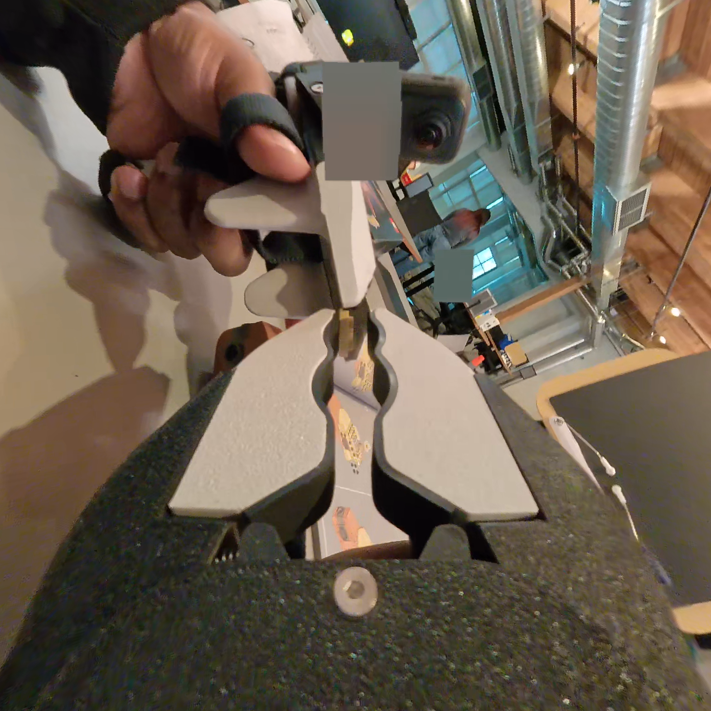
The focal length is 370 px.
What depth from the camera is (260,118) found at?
133 millimetres

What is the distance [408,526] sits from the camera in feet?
0.25

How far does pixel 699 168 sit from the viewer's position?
3678mm

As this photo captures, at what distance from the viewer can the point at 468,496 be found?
0.07m

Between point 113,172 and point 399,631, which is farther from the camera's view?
point 113,172

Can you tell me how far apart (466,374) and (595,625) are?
5.5 centimetres

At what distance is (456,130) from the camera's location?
0.20 m

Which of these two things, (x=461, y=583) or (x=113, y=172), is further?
(x=113, y=172)

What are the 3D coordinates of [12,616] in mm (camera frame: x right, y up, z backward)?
(-96, -73, -105)

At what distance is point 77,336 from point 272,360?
110mm

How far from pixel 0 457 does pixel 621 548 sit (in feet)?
0.54

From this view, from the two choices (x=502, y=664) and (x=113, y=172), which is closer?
(x=502, y=664)

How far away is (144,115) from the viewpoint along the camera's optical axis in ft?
0.56

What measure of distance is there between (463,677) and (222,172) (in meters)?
0.19

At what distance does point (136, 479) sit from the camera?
0.226ft

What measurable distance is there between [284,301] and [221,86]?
3.81 inches

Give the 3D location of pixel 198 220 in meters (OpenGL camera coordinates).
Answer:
(-0.074, 0.064, -0.169)

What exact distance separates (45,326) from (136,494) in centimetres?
12.1

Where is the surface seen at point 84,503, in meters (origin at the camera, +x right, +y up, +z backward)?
(-0.096, -0.052, -0.131)

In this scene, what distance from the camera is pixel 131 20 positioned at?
0.532ft

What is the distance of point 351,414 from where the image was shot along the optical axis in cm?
33.2
